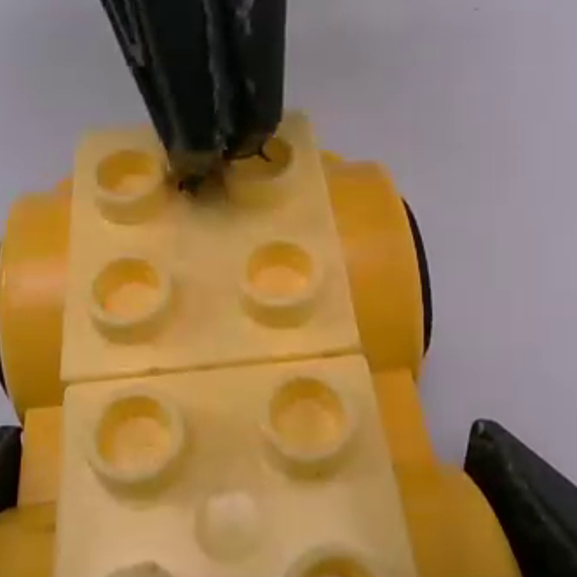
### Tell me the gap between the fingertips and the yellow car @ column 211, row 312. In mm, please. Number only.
29

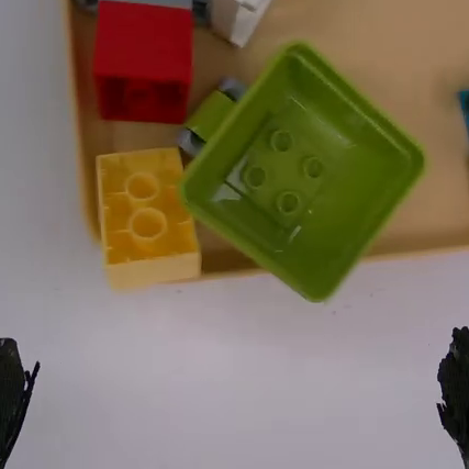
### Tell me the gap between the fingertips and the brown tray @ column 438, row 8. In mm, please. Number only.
182

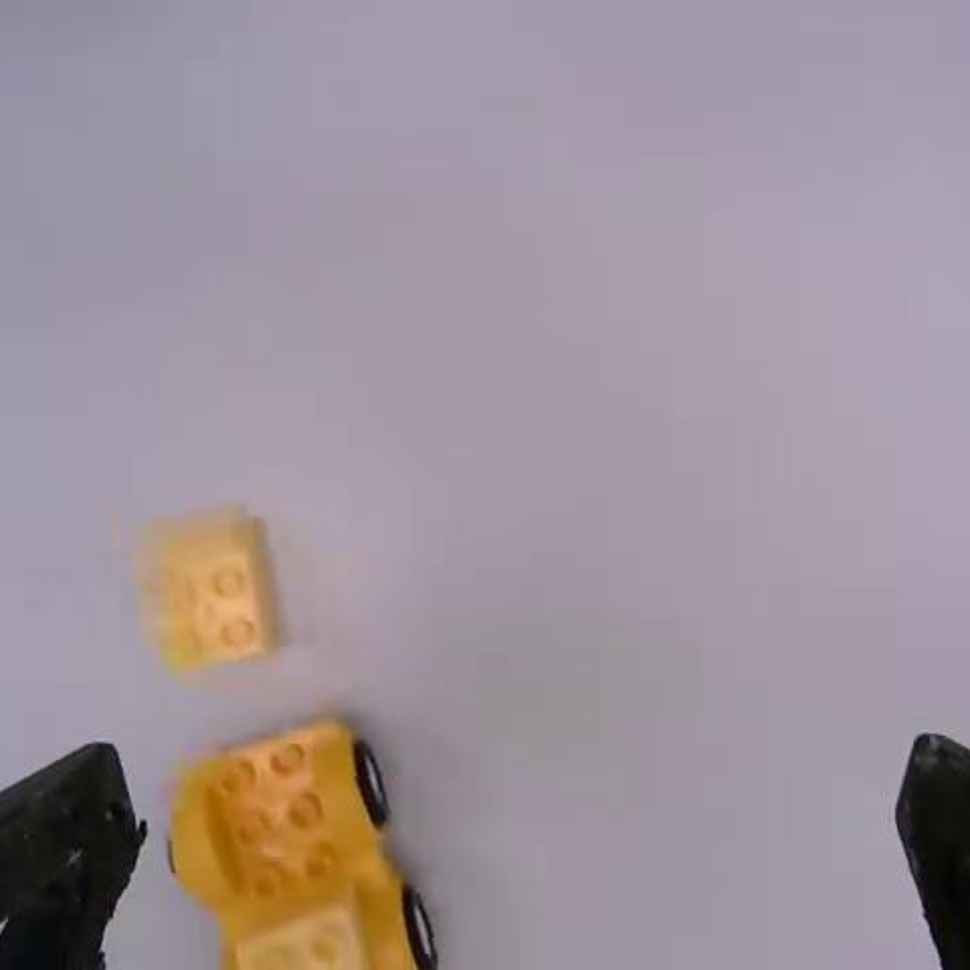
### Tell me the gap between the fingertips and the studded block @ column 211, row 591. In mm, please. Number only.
173

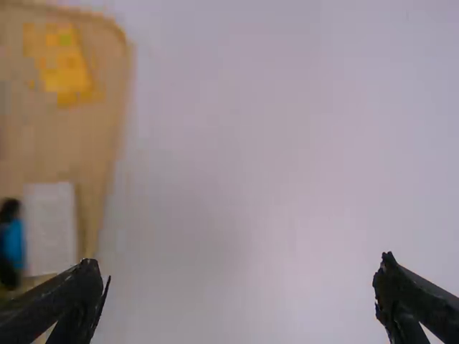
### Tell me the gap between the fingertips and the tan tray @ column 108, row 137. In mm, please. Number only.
182

